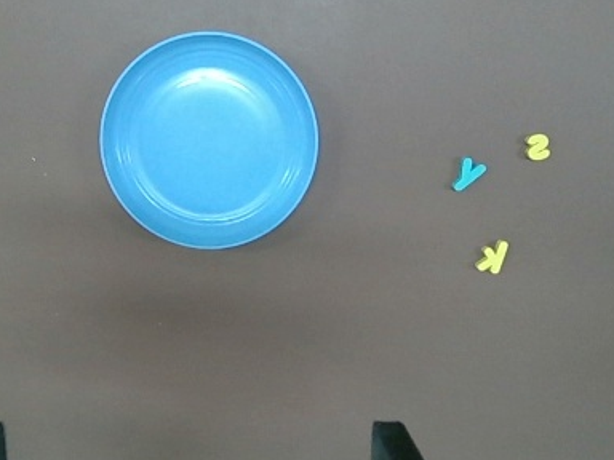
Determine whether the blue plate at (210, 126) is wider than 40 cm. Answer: no
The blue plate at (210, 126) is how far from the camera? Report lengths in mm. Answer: Maybe 574 mm.
